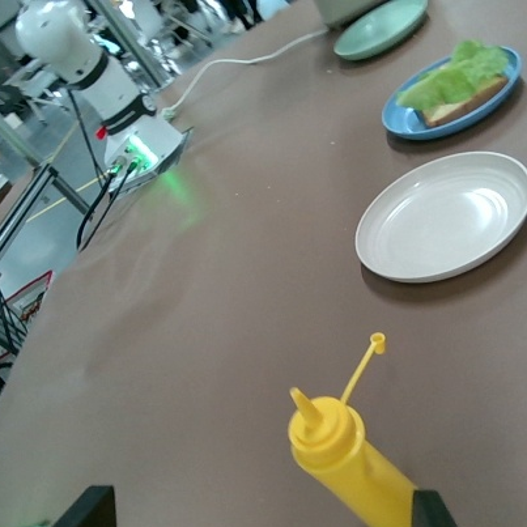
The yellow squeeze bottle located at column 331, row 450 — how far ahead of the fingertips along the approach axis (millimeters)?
116

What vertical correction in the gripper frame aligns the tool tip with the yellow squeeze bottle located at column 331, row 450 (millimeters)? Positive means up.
-29

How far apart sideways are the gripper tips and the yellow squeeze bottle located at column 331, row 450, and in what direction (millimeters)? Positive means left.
-28

